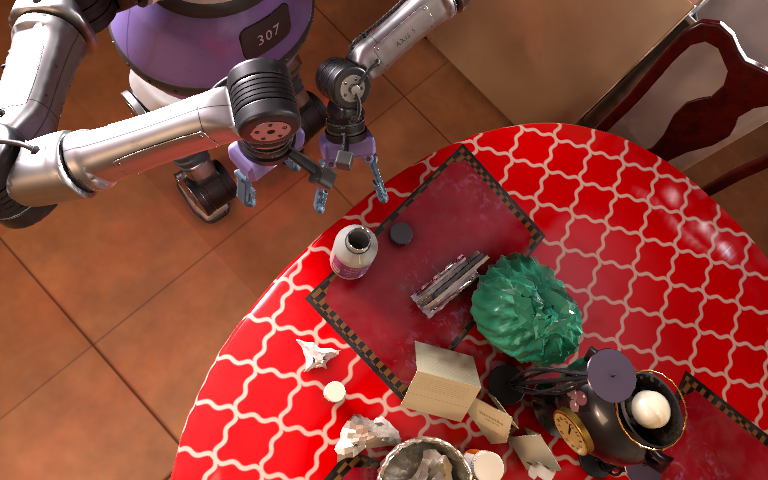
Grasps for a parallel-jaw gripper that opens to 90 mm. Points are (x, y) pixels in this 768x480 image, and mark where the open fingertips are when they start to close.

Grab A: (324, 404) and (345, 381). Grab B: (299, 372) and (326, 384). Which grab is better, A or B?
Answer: A

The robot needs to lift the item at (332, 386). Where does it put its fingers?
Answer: [[330, 377], [336, 407]]

